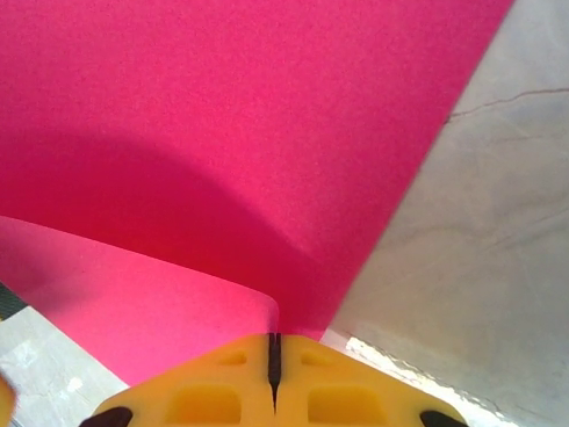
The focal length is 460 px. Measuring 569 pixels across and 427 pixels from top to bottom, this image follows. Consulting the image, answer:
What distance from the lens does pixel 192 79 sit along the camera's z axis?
8.6 cm

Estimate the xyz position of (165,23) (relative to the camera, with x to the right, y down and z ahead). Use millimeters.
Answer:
(-22, -36, 83)

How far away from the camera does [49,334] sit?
0.661ft

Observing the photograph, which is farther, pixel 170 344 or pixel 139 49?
pixel 170 344

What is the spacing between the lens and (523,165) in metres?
0.07

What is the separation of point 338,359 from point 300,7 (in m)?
0.06

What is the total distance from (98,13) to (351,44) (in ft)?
0.17

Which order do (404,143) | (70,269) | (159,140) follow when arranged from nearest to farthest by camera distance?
(404,143) → (159,140) → (70,269)

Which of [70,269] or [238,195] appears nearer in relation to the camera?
[238,195]

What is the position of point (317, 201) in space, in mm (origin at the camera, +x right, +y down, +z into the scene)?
(6, -2, 88)

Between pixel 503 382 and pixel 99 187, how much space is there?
95 mm

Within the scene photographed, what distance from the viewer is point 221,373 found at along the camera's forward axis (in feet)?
0.25

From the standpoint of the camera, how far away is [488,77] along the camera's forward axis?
6.4 centimetres

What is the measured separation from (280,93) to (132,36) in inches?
1.29

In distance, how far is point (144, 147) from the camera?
98mm

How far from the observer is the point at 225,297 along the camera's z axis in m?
0.11

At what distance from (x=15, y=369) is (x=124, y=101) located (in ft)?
0.74

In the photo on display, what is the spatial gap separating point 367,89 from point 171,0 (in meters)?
0.04

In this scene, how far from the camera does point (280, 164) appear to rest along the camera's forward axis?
0.285 ft

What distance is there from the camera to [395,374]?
98 mm

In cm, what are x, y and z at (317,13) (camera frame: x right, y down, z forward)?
(0.5, -3.2, 7.1)

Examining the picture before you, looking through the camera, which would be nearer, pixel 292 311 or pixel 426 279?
pixel 426 279

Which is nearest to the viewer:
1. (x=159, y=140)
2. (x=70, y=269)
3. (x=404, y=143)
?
(x=404, y=143)
